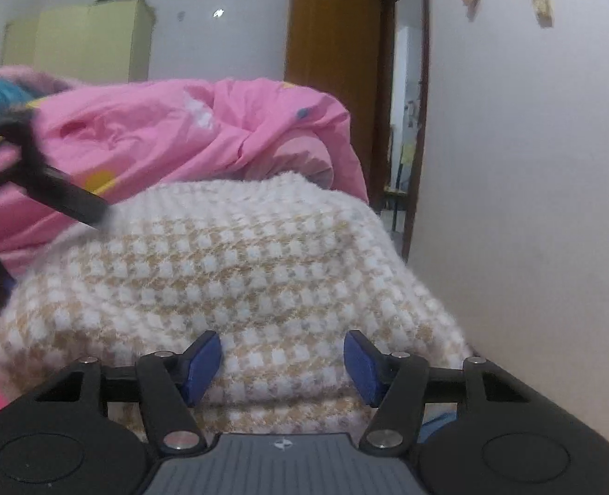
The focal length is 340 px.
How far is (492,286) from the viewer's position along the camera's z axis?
3.563 ft

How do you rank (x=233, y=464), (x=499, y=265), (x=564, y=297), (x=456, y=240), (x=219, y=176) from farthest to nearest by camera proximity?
1. (x=456, y=240)
2. (x=499, y=265)
3. (x=564, y=297)
4. (x=219, y=176)
5. (x=233, y=464)

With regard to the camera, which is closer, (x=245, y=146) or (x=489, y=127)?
(x=245, y=146)

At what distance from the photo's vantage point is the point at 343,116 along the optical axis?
630 millimetres

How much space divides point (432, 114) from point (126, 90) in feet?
4.39

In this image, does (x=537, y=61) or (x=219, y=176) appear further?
(x=537, y=61)

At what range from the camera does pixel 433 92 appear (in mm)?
1417

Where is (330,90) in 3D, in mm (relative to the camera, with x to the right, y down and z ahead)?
(161, -912, 1905)

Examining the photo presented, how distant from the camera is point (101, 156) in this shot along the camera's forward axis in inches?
16.00

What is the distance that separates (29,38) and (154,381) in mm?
2435

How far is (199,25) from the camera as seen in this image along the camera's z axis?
189.8 cm

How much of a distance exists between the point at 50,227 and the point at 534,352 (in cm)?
116.9

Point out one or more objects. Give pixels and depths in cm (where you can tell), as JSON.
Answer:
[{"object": "heaped pink quilt", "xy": [193, 133], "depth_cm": 48.6}, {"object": "sweater", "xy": [239, 272]}, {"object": "green wardrobe", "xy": [91, 44], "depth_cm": 148.6}, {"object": "brown door", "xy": [333, 76], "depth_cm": 188.8}]

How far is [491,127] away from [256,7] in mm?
1717

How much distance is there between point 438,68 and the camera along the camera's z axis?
1.35 metres

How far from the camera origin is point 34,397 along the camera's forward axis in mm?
58

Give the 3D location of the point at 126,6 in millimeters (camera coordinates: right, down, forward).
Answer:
(-981, -1407, 1467)

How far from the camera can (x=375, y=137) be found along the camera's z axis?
2.17 m
